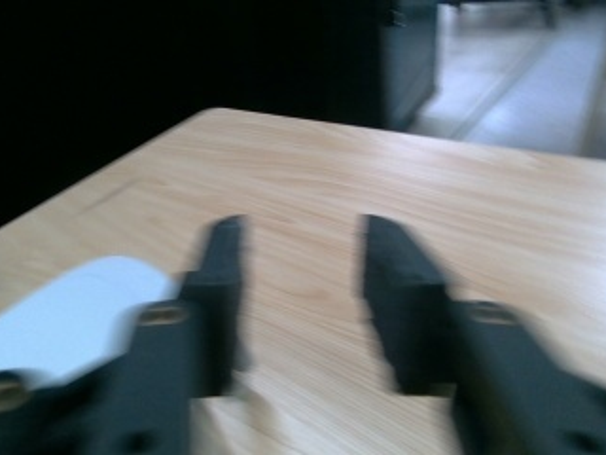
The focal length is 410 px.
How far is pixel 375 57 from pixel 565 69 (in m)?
1.310

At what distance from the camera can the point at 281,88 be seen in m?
1.321

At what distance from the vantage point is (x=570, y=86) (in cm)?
200.8

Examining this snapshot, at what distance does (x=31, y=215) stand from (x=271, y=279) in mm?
329

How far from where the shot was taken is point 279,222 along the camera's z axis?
0.371 meters

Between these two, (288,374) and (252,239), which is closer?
(288,374)

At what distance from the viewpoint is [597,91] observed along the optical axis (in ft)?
4.189

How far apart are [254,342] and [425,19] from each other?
6.183 ft

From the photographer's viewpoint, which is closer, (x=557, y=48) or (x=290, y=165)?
(x=290, y=165)

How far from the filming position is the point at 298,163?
0.452m

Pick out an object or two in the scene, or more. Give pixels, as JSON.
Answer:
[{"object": "white container", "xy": [48, 332]}]

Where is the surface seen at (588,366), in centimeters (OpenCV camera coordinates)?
(15.1, 7.4, 23.0)

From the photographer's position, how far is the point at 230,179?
0.450 metres

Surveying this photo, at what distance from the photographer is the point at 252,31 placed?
118.1 centimetres

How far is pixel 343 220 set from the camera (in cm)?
36.1

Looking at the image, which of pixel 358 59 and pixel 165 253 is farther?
pixel 358 59

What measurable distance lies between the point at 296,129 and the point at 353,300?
0.972 ft

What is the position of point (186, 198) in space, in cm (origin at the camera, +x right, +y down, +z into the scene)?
(-12.5, -3.1, 43.2)
